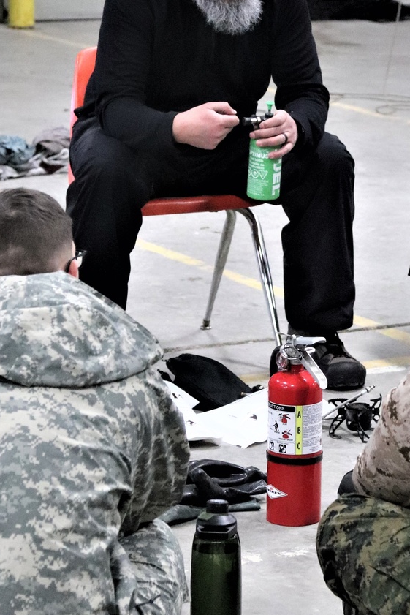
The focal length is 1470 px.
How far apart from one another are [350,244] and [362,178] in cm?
276

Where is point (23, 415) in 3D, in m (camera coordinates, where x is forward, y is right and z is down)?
(2.34, -0.29, 0.17)

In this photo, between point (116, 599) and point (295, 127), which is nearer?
point (116, 599)

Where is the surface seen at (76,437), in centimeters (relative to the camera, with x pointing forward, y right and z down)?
(237, -21, 21)

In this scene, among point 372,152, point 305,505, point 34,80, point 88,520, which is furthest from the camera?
point 34,80

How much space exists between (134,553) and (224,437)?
1294 mm

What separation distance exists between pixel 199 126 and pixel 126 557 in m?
2.08

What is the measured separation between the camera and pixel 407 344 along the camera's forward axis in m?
5.02

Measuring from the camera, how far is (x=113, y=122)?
4522 millimetres

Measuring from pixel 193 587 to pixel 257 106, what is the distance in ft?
7.45

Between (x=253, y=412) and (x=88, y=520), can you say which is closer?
(x=88, y=520)

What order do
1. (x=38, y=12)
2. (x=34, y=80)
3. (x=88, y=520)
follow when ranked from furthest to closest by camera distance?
(x=38, y=12), (x=34, y=80), (x=88, y=520)

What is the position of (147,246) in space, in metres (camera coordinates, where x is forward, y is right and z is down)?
(6.37, -0.25, -0.26)

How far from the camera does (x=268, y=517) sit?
3.59 m

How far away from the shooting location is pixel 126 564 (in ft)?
8.28

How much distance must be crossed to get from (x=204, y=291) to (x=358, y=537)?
117 inches

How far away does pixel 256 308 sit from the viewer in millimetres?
5450

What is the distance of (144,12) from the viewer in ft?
15.0

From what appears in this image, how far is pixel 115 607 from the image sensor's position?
8.07ft

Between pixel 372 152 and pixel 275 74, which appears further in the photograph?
pixel 372 152

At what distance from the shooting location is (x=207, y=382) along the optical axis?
4325 mm

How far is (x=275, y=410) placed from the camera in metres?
3.46

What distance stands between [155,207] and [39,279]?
2.21 meters
